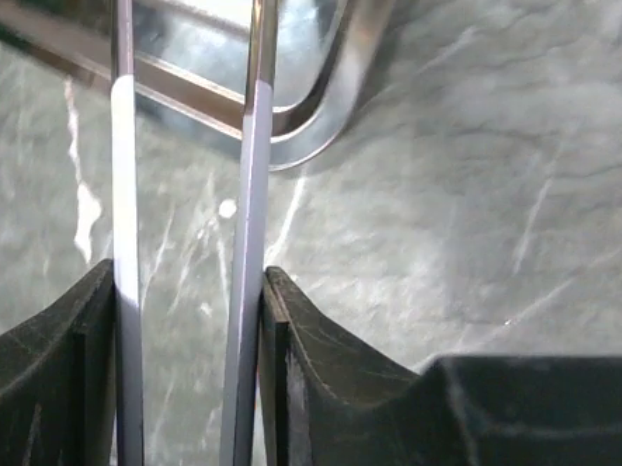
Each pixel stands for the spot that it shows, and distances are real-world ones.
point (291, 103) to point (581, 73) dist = 3.6 inches.
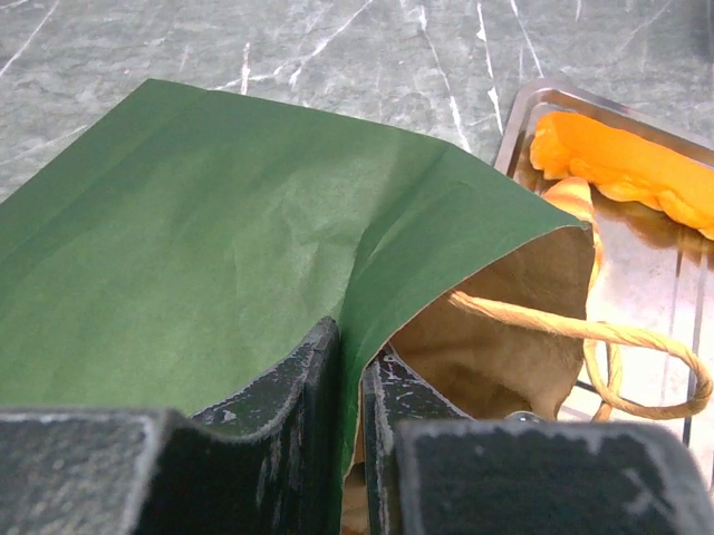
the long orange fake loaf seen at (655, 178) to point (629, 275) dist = 3.1 inches.
